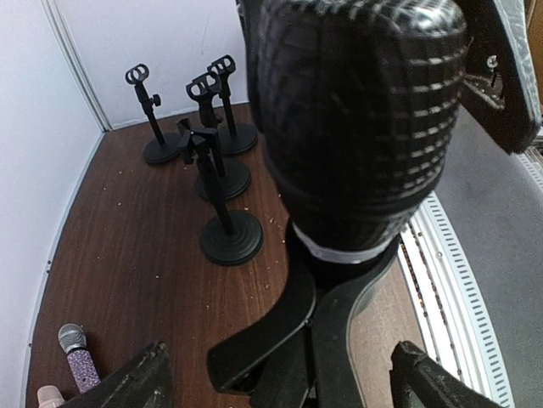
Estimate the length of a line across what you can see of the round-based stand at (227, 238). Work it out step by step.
Real size: about 11.0 cm
Endpoints: (200, 238), (262, 238)
Size in pixels = 262 - 200 = 62 px
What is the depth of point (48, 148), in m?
0.54
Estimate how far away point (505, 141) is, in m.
0.07
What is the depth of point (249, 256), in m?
0.46
